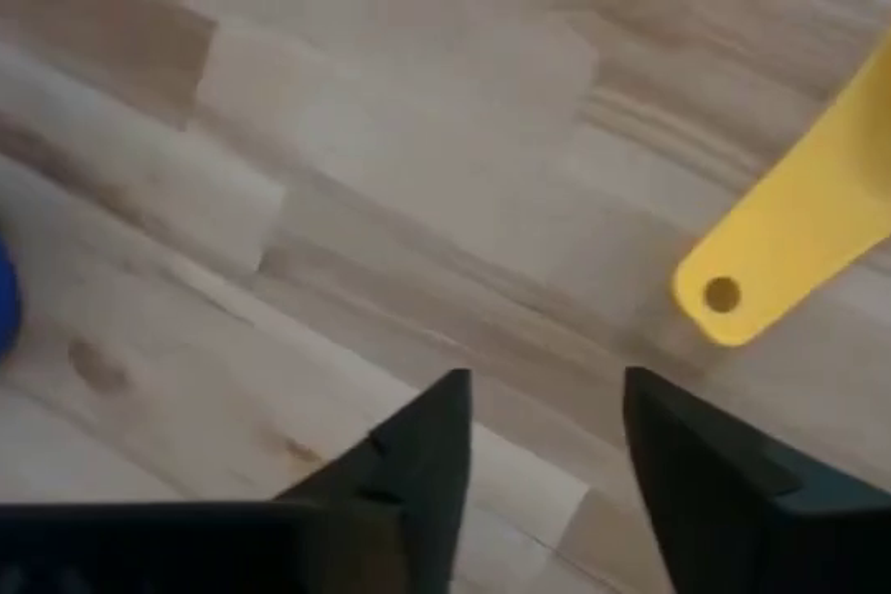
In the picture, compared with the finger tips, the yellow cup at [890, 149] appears higher.
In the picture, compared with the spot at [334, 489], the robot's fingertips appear higher.
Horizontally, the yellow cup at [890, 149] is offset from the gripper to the right.
